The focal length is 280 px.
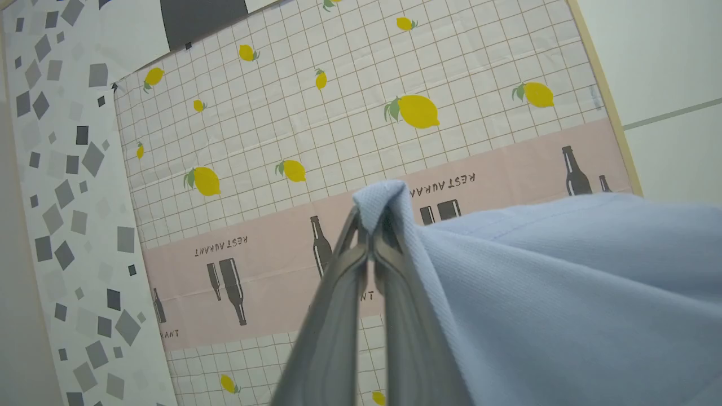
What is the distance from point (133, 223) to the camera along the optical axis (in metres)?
0.791

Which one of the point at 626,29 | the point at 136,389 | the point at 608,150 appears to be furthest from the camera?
the point at 136,389

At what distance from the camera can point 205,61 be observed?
748mm

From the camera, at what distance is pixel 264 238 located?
70.5cm

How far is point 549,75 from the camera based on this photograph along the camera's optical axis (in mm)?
578

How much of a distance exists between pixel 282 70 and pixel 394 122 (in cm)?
32.2

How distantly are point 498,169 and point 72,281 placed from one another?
1305mm

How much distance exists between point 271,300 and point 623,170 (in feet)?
2.781

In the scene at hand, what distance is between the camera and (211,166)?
2.428 ft

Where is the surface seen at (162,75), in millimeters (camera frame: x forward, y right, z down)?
(776, -569, -338)

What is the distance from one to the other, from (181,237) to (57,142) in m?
0.583

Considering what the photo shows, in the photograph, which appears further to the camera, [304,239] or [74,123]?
[74,123]

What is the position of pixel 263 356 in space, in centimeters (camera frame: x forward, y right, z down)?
(70.4, -25.0, 42.8)

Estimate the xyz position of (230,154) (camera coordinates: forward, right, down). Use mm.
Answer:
(729, -344, -101)

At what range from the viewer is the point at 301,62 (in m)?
0.694

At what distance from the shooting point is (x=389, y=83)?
2.131 ft

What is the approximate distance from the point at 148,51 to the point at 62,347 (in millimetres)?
1023

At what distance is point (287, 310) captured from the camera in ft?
2.265

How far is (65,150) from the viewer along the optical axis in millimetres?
847

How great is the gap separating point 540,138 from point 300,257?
612 mm

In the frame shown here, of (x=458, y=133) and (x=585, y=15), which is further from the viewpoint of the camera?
(x=585, y=15)

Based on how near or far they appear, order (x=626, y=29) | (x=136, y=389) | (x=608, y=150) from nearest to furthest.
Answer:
(x=608, y=150) < (x=626, y=29) < (x=136, y=389)

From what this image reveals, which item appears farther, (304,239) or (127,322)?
(127,322)
